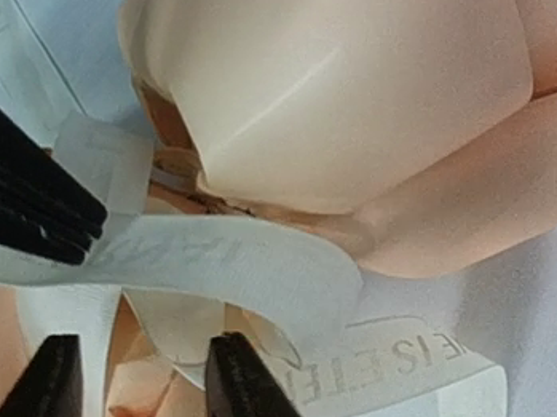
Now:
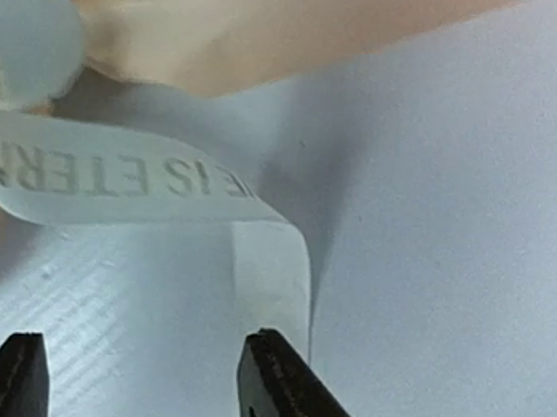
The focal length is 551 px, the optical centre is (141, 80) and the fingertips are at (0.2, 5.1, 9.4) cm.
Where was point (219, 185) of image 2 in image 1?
[438, 353]
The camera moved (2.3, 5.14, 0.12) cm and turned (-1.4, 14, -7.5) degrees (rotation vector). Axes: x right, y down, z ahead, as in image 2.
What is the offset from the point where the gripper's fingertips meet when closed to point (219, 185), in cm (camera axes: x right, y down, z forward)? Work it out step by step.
In image 1: (438, 353)
Lens distortion: too large to triangulate
Depth ≈ 13.3 cm
Right of the camera = (x − centre x) × depth ÷ focal length = (219 − 141) × 13.3 ÷ 551 = 1.9 cm
Down from the camera = (y − centre y) × depth ÷ focal length = (185 − 80) × 13.3 ÷ 551 = 2.5 cm
From the fingertips = (right, down, depth) − fingertips = (1.9, 2.5, 13.3) − (0.2, 5.1, 9.4) = (1.7, -2.6, 3.9) cm
Is that point where the fingertips would close? no
